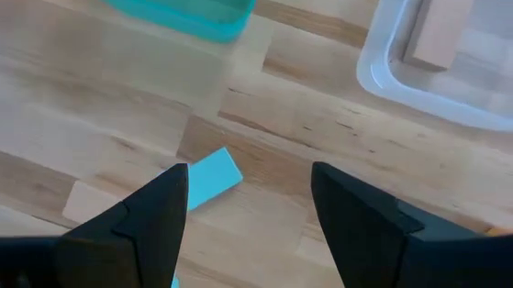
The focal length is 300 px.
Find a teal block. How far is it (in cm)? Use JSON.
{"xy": [205, 179], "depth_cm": 23.6}
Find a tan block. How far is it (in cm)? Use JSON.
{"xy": [440, 21], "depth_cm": 22.9}
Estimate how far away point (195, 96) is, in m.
0.253
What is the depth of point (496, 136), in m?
0.242
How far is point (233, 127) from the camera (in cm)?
25.1
